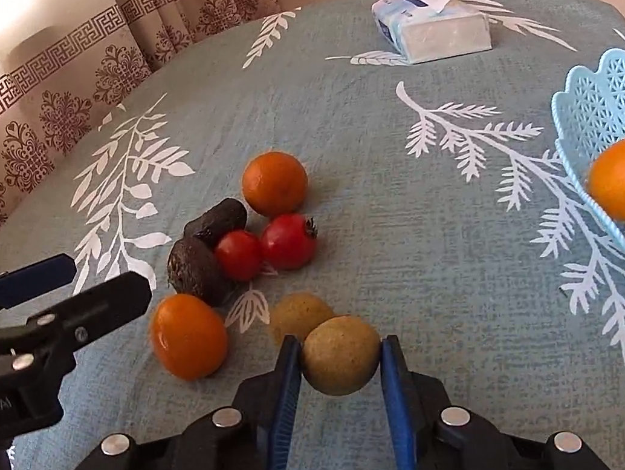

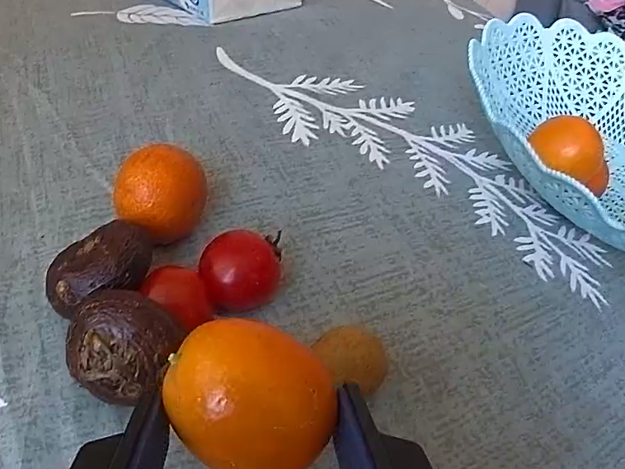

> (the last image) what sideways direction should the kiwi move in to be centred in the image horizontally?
right
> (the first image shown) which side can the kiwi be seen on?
left
